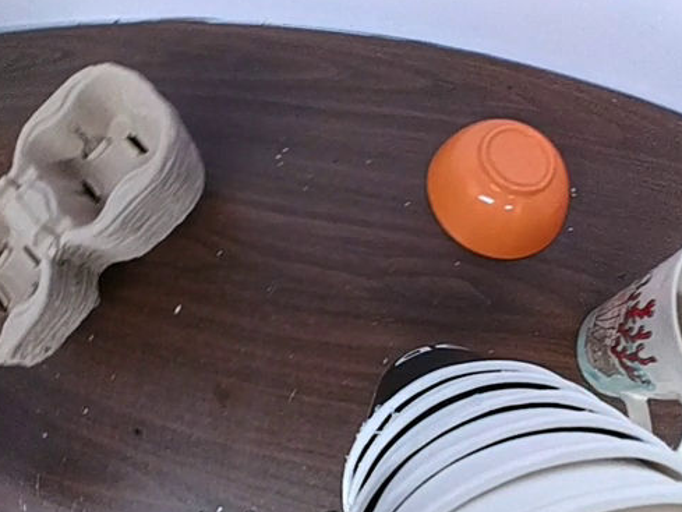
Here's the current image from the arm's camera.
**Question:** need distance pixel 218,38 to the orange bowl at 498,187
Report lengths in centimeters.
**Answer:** 31.1 centimeters

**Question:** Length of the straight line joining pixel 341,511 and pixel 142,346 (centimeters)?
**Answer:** 19.0 centimeters

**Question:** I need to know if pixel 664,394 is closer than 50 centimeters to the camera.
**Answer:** yes

